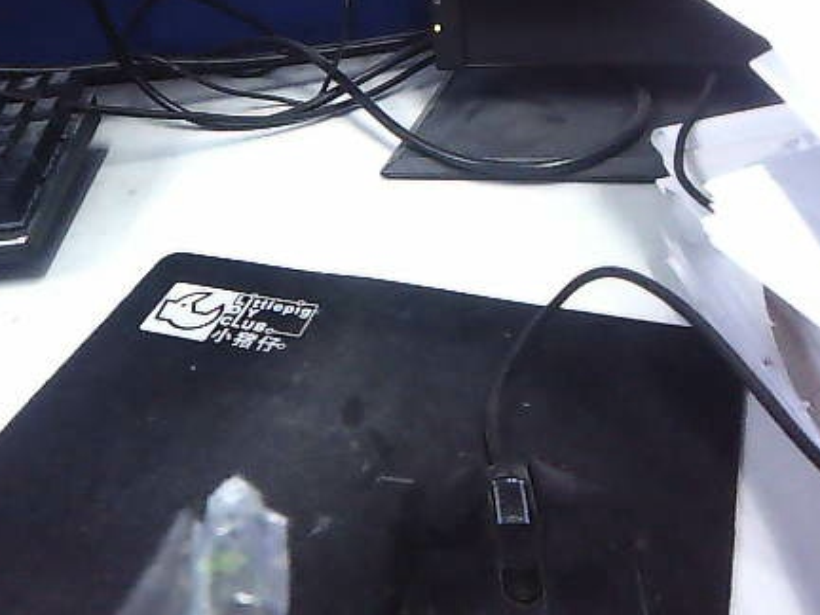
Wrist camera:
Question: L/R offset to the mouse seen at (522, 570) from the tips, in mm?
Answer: right: 64

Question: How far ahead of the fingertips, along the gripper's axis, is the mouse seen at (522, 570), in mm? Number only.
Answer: 68

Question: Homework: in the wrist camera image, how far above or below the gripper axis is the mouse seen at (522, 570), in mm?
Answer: down: 104

